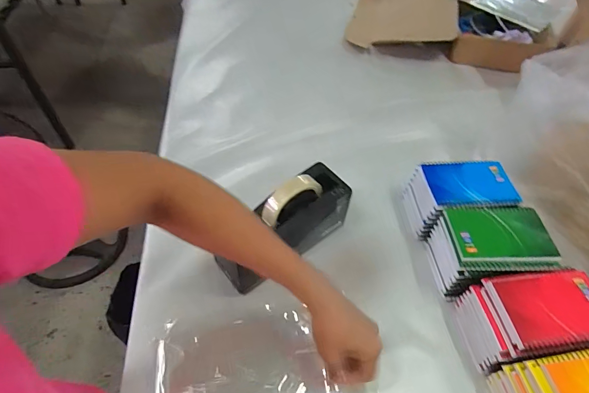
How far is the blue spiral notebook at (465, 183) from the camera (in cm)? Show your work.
Endpoints: (420, 166), (521, 200)
Actual size ≈ 15.6 cm
Apparent size = √((521 − 420)² + (200 − 166)²) = 107 px
Focal length ≈ 360 px
Depth = focal length × actual size / apparent size = 360 × 15.6 / 107 = 52.5 cm
